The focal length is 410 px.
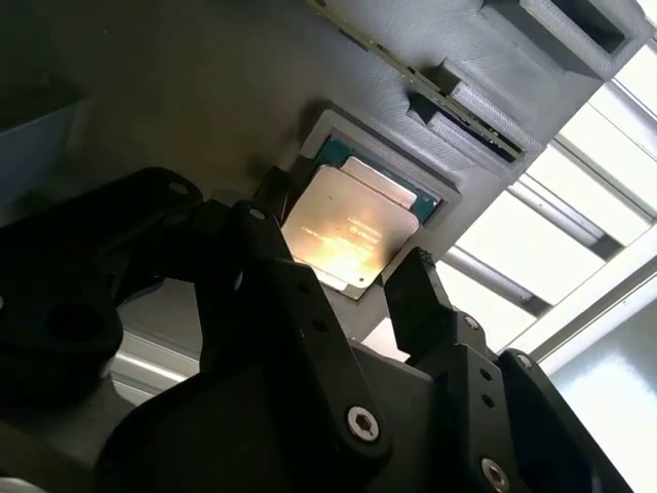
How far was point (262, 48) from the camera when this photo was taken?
127 millimetres

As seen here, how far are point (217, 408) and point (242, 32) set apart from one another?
0.363ft

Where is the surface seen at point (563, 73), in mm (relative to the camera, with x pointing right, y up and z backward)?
(76, 56, -130)

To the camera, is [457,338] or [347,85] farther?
[347,85]

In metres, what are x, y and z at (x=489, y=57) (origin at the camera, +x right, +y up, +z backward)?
(0.051, 0.060, -0.128)

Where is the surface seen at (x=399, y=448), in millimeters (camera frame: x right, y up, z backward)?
(12, -35, -69)

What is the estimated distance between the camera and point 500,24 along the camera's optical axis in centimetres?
12.2

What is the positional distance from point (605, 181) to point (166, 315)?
19.5 cm

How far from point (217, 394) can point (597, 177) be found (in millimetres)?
165

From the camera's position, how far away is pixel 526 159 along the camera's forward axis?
0.123m

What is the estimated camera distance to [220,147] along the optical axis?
144mm

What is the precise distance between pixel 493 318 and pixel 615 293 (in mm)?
57

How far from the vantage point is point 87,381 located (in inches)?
2.37

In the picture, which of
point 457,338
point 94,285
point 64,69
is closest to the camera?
point 94,285

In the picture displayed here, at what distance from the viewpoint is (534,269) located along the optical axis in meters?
0.183

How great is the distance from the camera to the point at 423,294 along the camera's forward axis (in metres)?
0.134

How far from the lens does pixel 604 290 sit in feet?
0.620

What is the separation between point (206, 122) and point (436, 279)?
9.5 cm

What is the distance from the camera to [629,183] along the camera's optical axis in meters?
0.161

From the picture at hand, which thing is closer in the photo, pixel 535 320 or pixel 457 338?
pixel 457 338

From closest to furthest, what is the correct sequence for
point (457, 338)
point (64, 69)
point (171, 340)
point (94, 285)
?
point (94, 285) < point (457, 338) < point (64, 69) < point (171, 340)

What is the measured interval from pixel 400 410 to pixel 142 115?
0.406ft

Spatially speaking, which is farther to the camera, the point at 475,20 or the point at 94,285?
the point at 475,20
